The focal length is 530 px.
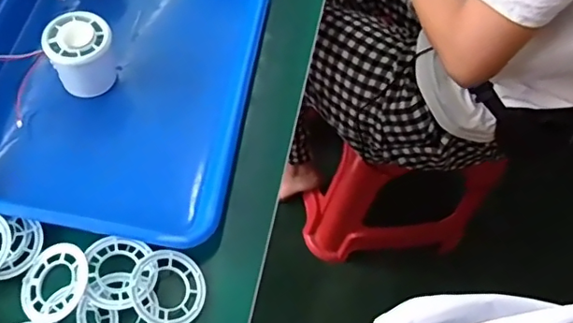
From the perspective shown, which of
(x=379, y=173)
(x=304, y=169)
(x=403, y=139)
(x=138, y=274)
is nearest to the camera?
(x=138, y=274)

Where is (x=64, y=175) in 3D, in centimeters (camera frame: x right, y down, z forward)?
(-19.1, 1.2, 44.8)

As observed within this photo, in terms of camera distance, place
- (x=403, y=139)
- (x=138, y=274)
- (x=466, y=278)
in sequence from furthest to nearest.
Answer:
(x=466, y=278) > (x=403, y=139) > (x=138, y=274)

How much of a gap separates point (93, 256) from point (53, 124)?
0.145 meters

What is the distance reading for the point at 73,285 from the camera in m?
0.385

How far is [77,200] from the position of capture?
1.426 feet

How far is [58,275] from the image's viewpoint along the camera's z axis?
0.399m

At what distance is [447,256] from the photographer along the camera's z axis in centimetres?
129.2

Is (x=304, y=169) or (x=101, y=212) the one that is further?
(x=304, y=169)

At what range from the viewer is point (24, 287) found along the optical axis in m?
0.392

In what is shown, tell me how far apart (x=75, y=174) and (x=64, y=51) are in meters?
0.105

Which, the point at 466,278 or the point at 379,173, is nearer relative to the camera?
the point at 379,173

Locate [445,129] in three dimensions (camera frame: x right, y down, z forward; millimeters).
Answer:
(219, -44, 752)

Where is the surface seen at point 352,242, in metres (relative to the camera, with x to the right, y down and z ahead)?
(0.144, 0.177, 1.184)

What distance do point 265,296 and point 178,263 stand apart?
0.751 metres

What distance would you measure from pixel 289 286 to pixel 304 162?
0.279 m

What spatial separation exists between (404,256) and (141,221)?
3.150 feet

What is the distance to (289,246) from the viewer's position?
1227 mm

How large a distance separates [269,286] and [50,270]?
792mm

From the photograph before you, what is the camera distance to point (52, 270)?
398mm

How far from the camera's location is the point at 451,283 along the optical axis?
129.4 cm

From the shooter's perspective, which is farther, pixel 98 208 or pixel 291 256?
pixel 291 256

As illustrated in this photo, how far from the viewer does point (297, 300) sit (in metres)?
1.184
